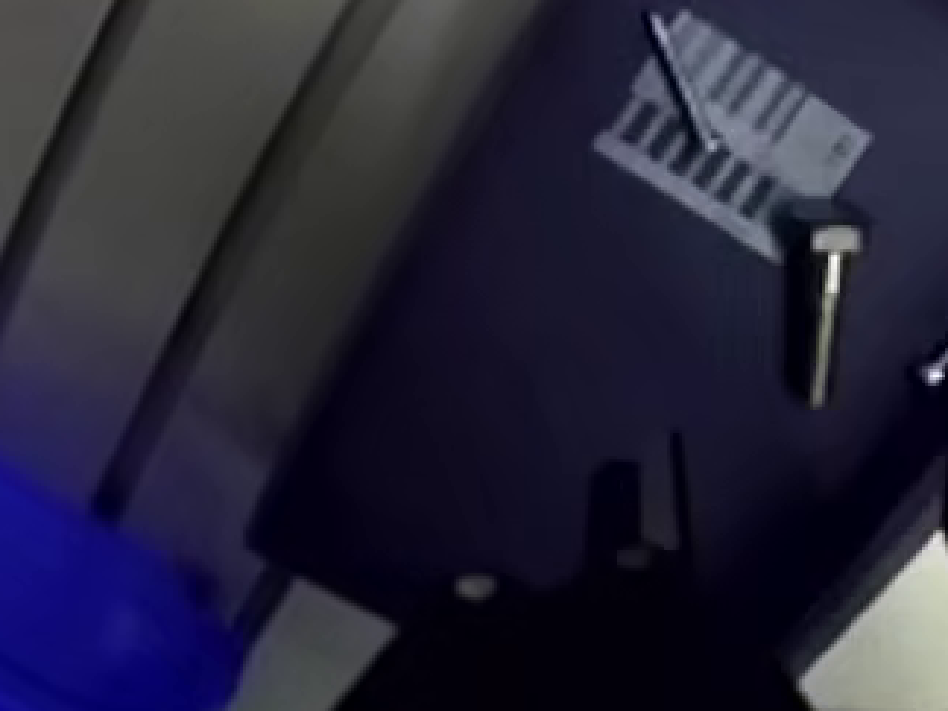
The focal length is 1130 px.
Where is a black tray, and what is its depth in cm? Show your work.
Position in the image: (572, 329)
Opposite edges: (482, 119), (944, 423)
Size in the image = sqrt((944 - 482)^2 + (423 - 119)^2) = 553 px
Physical size: about 12.6 cm
Depth = focal length * physical size / size in the image = 1130 * 12.6 / 553 = 25.7 cm
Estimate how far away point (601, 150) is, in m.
0.237
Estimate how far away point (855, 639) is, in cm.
28.8
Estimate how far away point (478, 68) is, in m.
0.234
